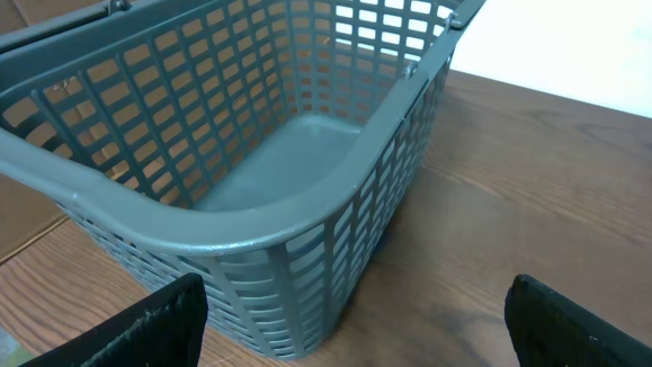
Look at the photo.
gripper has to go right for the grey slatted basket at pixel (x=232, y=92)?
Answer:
Nope.
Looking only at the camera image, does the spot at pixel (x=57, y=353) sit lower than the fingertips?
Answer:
Yep.
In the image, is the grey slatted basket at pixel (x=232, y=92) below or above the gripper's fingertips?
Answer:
Above.
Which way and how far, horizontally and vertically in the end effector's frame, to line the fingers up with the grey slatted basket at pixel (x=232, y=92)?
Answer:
6.4 inches left and 2.3 inches down.
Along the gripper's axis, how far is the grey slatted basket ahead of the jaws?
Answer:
About 16.2 inches.
